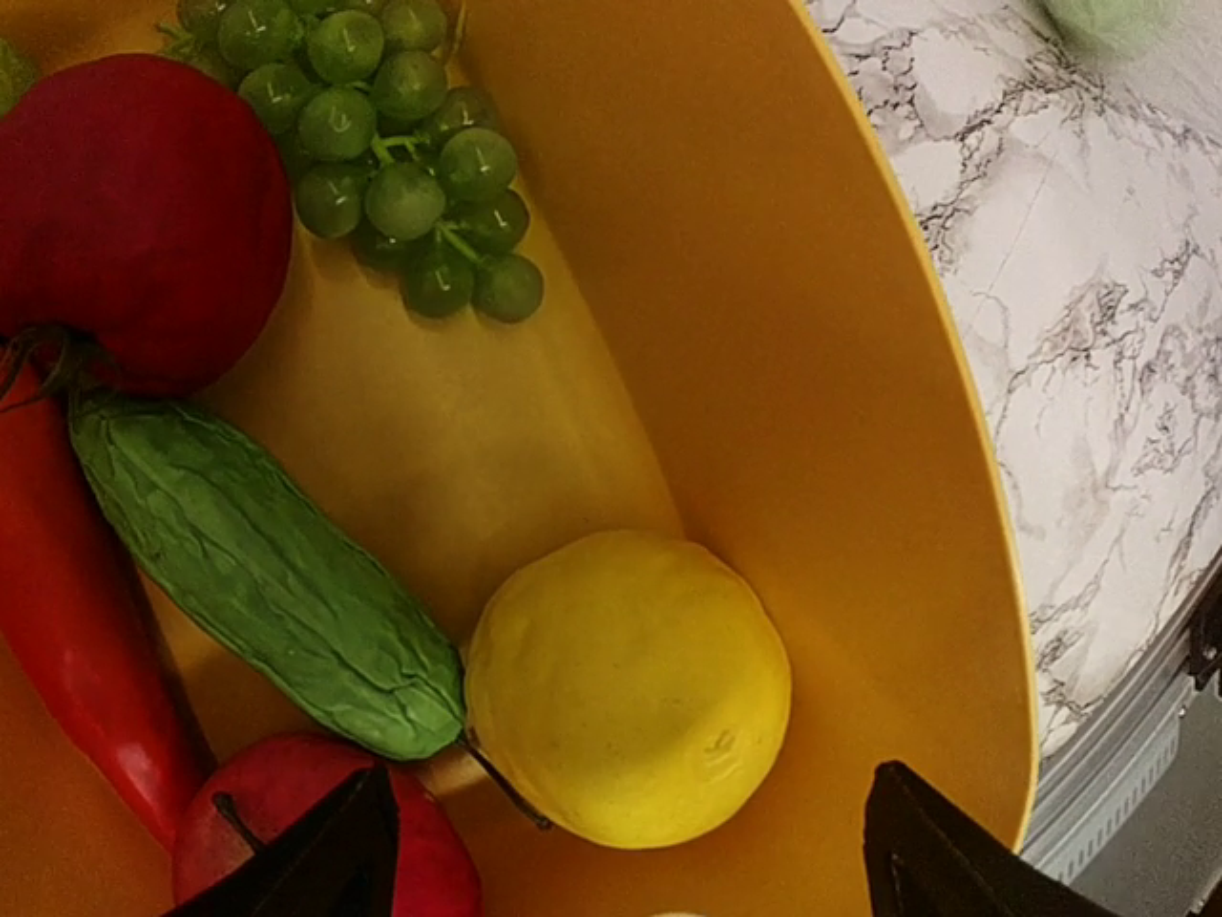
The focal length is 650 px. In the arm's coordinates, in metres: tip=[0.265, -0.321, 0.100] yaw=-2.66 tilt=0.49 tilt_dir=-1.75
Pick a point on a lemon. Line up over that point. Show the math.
Lemon: pixel (631, 667)
Spot straight below the gripper: (591, 747)
Error right in the picture ~ 0.009 m
Error up in the picture ~ 0.015 m
Picture right, in the arm's axes = (cos(yaw), sin(yaw)) = (cos(-2.66), sin(-2.66)) = (-0.886, -0.463)
Picture up, in the arm's axes = (-sin(yaw), cos(yaw)) = (0.463, -0.886)
Move = error right * picture right + error up * picture up = 0.009 * (-0.886, -0.463) + 0.015 * (0.463, -0.886) = (-0.001, -0.017) m
New position = tip + move = (0.265, -0.321) + (-0.001, -0.017) = (0.264, -0.338) m
Length of the move = sqrt((-0.001)**2 + (-0.017)**2) = 0.017 m
Lined up already (within 0.02 m)? 0.017 < 0.02, so yes
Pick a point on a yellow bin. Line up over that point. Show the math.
Yellow bin: pixel (736, 373)
Spot straight below the gripper: (591, 747)
Error right in the picture ~ 0.031 m
Error up in the picture ~ 0.071 m
Picture right, in the arm's axes = (cos(yaw), sin(yaw)) = (cos(-2.66), sin(-2.66)) = (-0.886, -0.463)
Picture up, in the arm's axes = (-sin(yaw), cos(yaw)) = (0.463, -0.886)
Move = error right * picture right + error up * picture up = 0.031 * (-0.886, -0.463) + 0.071 * (0.463, -0.886) = (0.005, -0.077) m
New position = tip + move = (0.265, -0.321) + (0.005, -0.077) = (0.270, -0.398) m
Length of the move = sqrt(0.005**2 + (-0.077)**2) = 0.077 m
Lined up already (within 0.02 m)? 0.077 >= 0.02, so no
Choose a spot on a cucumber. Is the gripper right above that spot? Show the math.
Cucumber: pixel (205, 511)
Spot straight below the gripper: (591, 747)
Error right in the picture ~ -0.076 m
Error up in the picture ~ 0.045 m
Picture right, in the arm's axes = (cos(yaw), sin(yaw)) = (cos(-2.66), sin(-2.66)) = (-0.886, -0.463)
Picture up, in the arm's axes = (-sin(yaw), cos(yaw)) = (0.463, -0.886)
Move = error right * picture right + error up * picture up = -0.076 * (-0.886, -0.463) + 0.045 * (0.463, -0.886) = (0.088, -0.005) m
New position = tip + move = (0.265, -0.321) + (0.088, -0.005) = (0.353, -0.326) m
Length of the move = sqrt(0.088**2 + (-0.005)**2) = 0.088 m
Lined up (within 0.02 m)? 0.088 >= 0.02, so no
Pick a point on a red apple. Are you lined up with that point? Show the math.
Red apple: pixel (281, 774)
Spot straight below the gripper: (591, 747)
Error right in the picture ~ -0.067 m
Error up in the picture ~ -0.016 m
Picture right, in the arm's axes = (cos(yaw), sin(yaw)) = (cos(-2.66), sin(-2.66)) = (-0.886, -0.463)
Picture up, in the arm's axes = (-sin(yaw), cos(yaw)) = (0.463, -0.886)
Move = error right * picture right + error up * picture up = -0.067 * (-0.886, -0.463) + (-0.016) * (0.463, -0.886) = (0.052, 0.045) m
New position = tip + move = (0.265, -0.321) + (0.052, 0.045) = (0.317, -0.276) m
Length of the move = sqrt(0.052**2 + 0.045**2) = 0.069 m
Lined up (within 0.02 m)? 0.069 >= 0.02, so no
